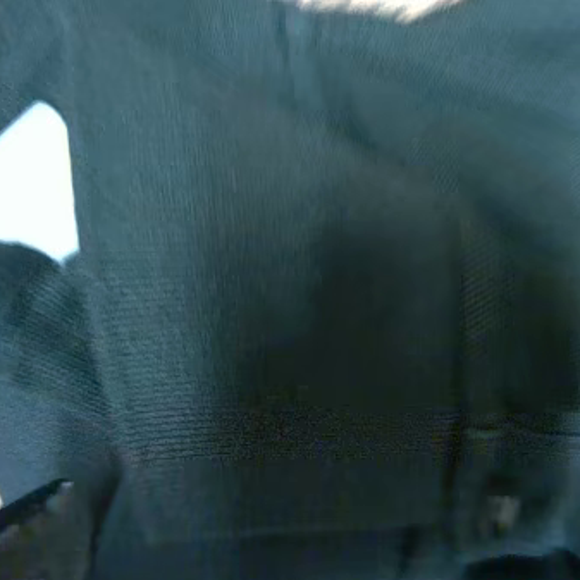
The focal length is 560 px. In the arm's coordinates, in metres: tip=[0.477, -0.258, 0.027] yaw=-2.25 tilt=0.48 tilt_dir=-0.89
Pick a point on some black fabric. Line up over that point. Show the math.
Black fabric: at (224, 370)
Spot straight below the gripper: (335, 485)
Error right in the image ≈ -0.021 m
Error up in the image ≈ 0.023 m
Image right, in the arm's axes = (cos(yaw), sin(yaw)) = (cos(-2.25), sin(-2.25)) = (-0.628, -0.778)
Image up, in the arm's axes = (-sin(yaw), cos(yaw)) = (0.778, -0.628)
Move = error right * image right + error up * image up = -0.021 * (-0.628, -0.778) + 0.023 * (0.778, -0.628) = (0.031, 0.002) m
New position = tip + move = (0.477, -0.258) + (0.031, 0.002) = (0.508, -0.256) m
Distance to move = sqrt(0.031^2 + 0.002^2) = 0.031 m
Lined up to begin with (within 0.02 m)? 0.031 >= 0.02, so no
